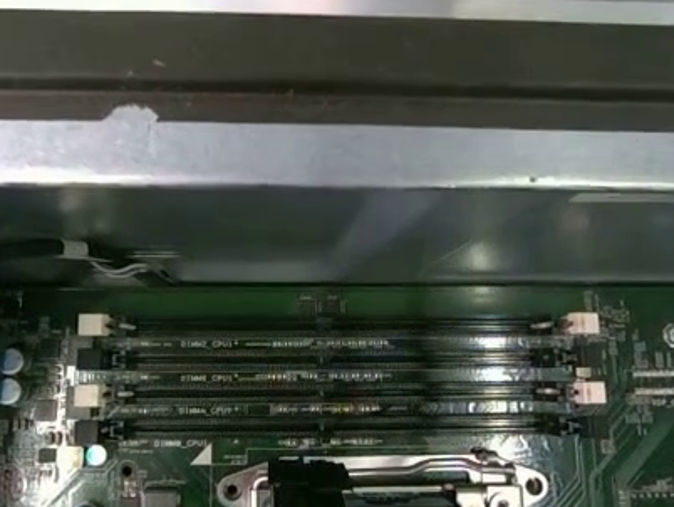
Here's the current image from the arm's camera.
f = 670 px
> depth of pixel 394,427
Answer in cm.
21.4 centimeters
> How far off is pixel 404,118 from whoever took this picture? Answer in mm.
71 millimeters
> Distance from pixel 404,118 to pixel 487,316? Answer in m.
0.162 meters
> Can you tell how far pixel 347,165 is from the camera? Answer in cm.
6.9 centimeters
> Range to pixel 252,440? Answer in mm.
208 millimeters
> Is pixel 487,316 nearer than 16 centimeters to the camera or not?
no
